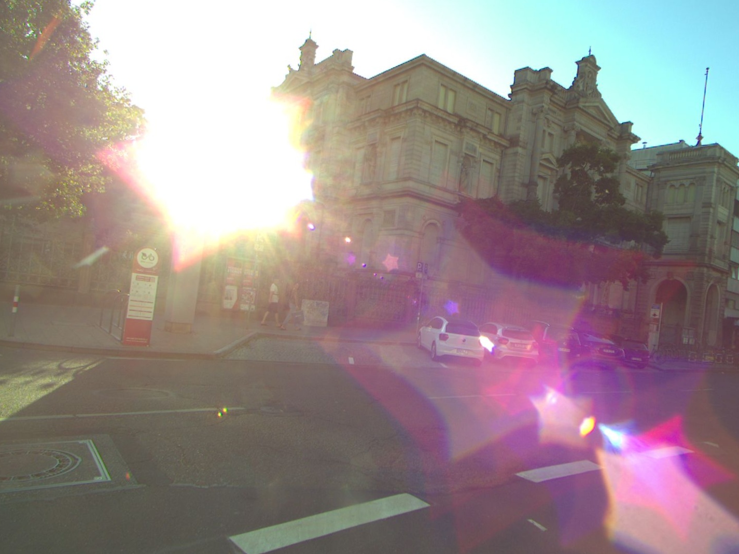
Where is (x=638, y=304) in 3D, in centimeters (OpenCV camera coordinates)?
(2691, 266, 4962)

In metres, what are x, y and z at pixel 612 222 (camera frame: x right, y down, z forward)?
(13.55, -2.95, 27.89)

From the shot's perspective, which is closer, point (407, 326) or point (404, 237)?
point (407, 326)

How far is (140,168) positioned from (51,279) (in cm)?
4170

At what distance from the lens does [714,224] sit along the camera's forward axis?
45.4 metres

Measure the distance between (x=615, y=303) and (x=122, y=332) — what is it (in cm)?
4560

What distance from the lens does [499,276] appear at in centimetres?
3625

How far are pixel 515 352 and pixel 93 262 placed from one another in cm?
1448

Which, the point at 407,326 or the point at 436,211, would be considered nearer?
the point at 407,326

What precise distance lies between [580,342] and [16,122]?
67.0 feet

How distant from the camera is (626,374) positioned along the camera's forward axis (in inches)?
837

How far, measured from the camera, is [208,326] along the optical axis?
16451mm

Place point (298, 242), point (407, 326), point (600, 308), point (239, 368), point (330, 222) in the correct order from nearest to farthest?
point (239, 368) < point (407, 326) < point (330, 222) < point (298, 242) < point (600, 308)

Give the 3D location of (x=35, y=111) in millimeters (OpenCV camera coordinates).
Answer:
(-11713, -5596, 18898)

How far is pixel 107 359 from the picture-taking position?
9.71 metres

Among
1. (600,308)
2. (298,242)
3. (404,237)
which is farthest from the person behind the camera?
(600,308)

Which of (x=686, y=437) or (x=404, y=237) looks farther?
(x=404, y=237)

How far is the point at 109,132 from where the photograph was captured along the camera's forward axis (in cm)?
1759

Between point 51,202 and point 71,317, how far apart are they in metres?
5.00

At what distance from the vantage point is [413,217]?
32.4 metres

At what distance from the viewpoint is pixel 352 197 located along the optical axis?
36.2m

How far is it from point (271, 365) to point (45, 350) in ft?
14.2

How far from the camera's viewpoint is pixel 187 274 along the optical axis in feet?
45.9
